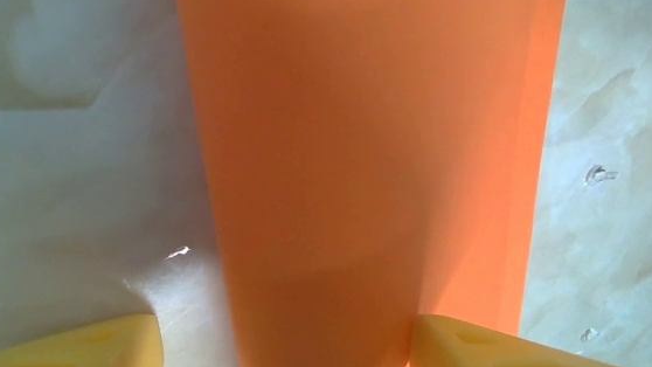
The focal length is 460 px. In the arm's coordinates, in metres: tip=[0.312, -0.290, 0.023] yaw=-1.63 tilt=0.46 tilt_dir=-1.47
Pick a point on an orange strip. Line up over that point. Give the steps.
Orange strip: at (372, 28)
Going straight down, the gripper lands at: (272, 313)
Error right in the picture ≈ 0.021 m
Error up in the picture ≈ 0.058 m
Picture right, in the arm's axes = (cos(yaw), sin(yaw)) = (cos(-1.63), sin(-1.63)) = (-0.059, -0.998)
Picture up, in the arm's axes = (-sin(yaw), cos(yaw)) = (0.998, -0.059)
Move = error right × picture right + error up × picture up = 0.021 × (-0.059, -0.998) + 0.058 × (0.998, -0.059) = (0.057, -0.024) m
Goal = tip + move = (0.312, -0.290) + (0.057, -0.024) = (0.369, -0.314) m
Length of the move = √(0.057² + (-0.024)²) = 0.062 m
Lined up before moving (within 0.02 m)? 0.062 ≥ 0.02, so no
